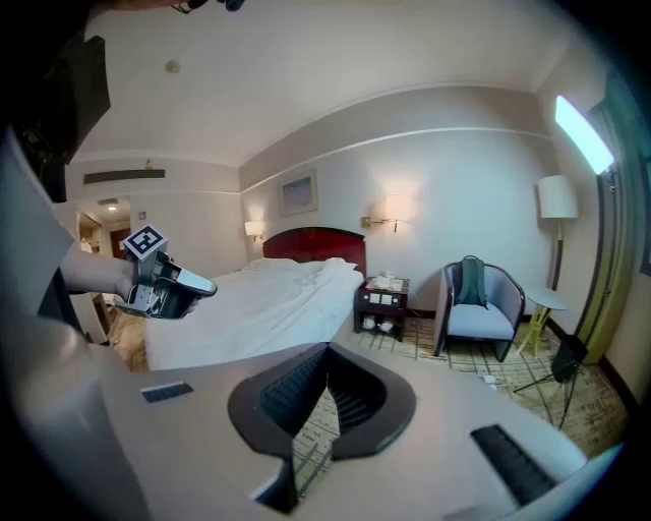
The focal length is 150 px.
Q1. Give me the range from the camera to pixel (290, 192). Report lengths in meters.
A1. 2.335 m

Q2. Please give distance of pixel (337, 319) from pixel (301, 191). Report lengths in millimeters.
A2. 1915 mm

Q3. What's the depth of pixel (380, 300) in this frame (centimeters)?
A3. 144.5 cm

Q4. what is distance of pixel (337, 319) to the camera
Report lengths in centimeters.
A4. 122.4 cm

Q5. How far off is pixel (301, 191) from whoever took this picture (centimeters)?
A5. 222.6 cm

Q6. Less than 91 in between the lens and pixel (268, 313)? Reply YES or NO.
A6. YES

